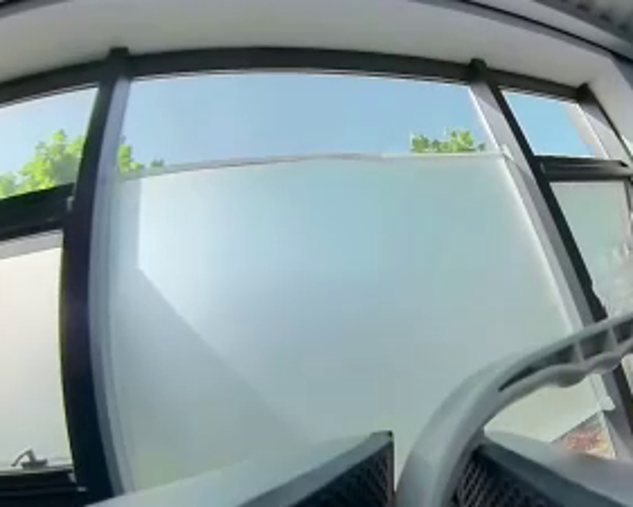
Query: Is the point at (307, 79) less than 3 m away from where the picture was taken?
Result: Yes
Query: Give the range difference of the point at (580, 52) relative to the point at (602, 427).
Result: Around 0.50 m deeper.
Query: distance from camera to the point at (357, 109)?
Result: Somewhere near 1.40 m.
